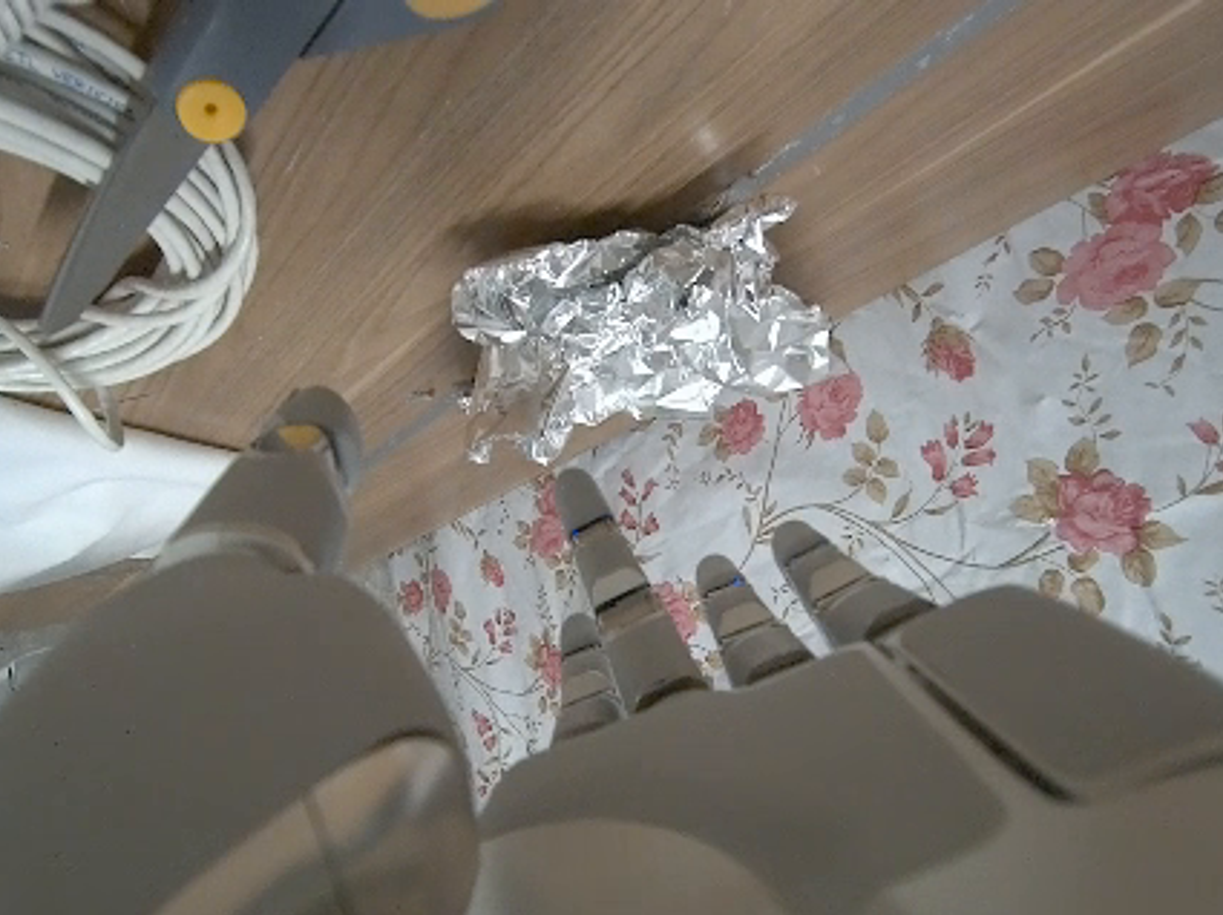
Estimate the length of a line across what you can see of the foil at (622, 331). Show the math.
Actual size ≈ 16.0 cm
Endpoints: (486, 371), (779, 286)
Apparent size = √((779 − 486)² + (371 − 286)²) = 305 px
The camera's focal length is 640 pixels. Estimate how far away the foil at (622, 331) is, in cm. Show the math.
Distance from the camera = focal length × actual size ÷ apparent size = 640 × 16.0 ÷ 305 = 33.6 cm
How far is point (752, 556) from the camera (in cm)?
63.8
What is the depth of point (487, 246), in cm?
31.6
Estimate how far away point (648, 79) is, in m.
0.24
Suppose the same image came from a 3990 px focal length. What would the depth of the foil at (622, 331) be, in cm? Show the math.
Distance from the camera = focal length × actual size ÷ apparent size = 3990 × 16.0 ÷ 305 = 209.3 cm
